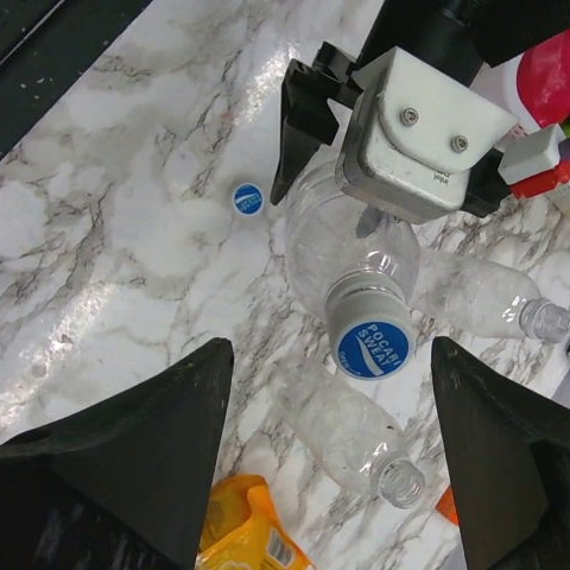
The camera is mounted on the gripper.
Assuming the bottle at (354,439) stays put, should the cap at (371,329) be carried down or up in the picture to reach it?
A: up B: down
-> B
In the photo, is the yellow snack bag at (244,537) further right or further left than the cap at (371,329)?
A: right B: left
-> B
If the robot picked up the bottle, would it need to carry it left or right to reach the yellow snack bag at (244,537)?
A: right B: left
-> B
How does the bottle compare with the cap at (371,329) in distance from the camera? Pick closer or farther.
A: farther B: closer
-> A
Would carrying the yellow snack bag at (244,537) to the cap at (371,329) move it farther from the camera or closer to the camera?
A: farther B: closer
-> B
Up or down in the image: which way must the cap at (371,329) move to reach the yellow snack bag at (244,537)?
A: up B: down
-> B
